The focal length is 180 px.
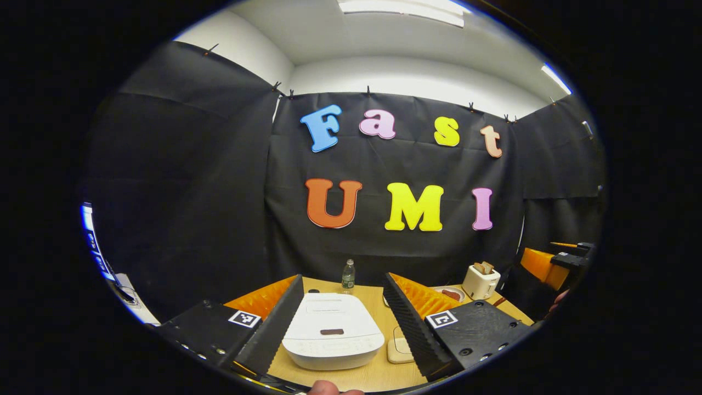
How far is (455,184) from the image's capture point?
3.044ft

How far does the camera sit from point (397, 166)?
992mm

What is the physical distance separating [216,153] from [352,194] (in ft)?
2.63

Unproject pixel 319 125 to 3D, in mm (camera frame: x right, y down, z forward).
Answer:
(-201, -556, 1044)

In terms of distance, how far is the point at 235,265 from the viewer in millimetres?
747

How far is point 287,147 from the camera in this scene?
3.406 ft

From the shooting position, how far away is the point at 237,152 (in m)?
0.78

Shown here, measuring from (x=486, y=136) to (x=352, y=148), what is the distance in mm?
942

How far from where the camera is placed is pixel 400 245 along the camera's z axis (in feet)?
3.12

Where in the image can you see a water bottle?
(348, 274)

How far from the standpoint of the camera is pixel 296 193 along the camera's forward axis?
3.376ft

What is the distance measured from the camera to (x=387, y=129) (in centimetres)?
100.5

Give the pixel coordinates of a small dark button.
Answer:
(332, 331)

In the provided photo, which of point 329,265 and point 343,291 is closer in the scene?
point 343,291

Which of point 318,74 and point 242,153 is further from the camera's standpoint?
point 318,74

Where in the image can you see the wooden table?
(372, 376)

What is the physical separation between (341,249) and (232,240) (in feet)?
2.02

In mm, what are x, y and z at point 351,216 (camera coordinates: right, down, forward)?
(11, 108, 1002)

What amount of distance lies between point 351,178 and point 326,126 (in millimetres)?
433
